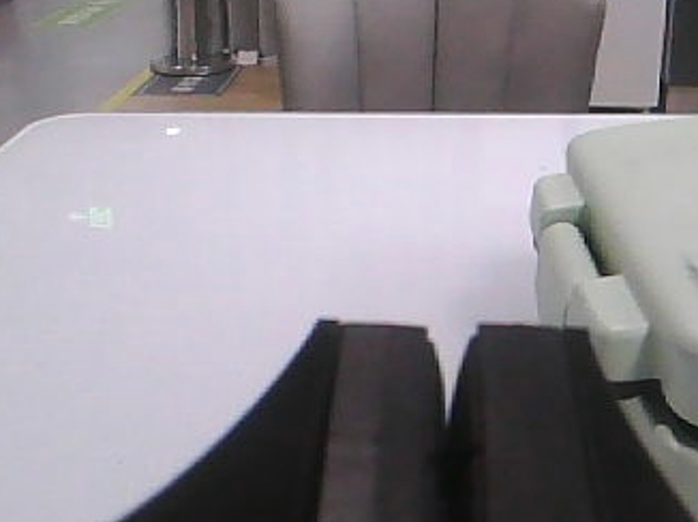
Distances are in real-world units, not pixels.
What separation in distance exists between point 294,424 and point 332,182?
26.89 inches

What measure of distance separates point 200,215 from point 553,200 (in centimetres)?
30.3

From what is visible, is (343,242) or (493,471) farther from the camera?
(343,242)

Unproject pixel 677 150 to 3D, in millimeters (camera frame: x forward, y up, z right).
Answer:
(487, 52, 157)

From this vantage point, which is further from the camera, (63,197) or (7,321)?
(63,197)

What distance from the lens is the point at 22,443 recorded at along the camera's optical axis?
0.485 meters

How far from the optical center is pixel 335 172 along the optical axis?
2.624 feet

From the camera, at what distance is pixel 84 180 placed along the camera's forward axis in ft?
2.604

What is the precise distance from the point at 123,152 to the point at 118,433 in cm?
39.9

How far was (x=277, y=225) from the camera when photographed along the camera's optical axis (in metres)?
0.702

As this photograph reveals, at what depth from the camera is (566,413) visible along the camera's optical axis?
9.8 centimetres

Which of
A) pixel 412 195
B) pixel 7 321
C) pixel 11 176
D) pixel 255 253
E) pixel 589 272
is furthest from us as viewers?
pixel 11 176

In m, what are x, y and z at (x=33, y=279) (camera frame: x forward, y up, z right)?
(0.642, -0.009, -0.183)

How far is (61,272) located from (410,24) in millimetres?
1063

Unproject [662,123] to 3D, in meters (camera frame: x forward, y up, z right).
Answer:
(0.525, 0.071, 0.161)

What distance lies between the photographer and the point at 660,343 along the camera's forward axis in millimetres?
360

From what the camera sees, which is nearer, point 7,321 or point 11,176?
point 7,321

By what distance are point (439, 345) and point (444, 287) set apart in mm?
68

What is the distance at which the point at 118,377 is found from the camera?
0.534 metres

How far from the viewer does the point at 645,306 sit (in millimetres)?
379

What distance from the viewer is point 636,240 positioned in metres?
0.417

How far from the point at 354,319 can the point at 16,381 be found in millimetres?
170

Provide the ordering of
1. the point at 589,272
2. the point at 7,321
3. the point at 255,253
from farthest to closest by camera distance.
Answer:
the point at 255,253 > the point at 7,321 > the point at 589,272
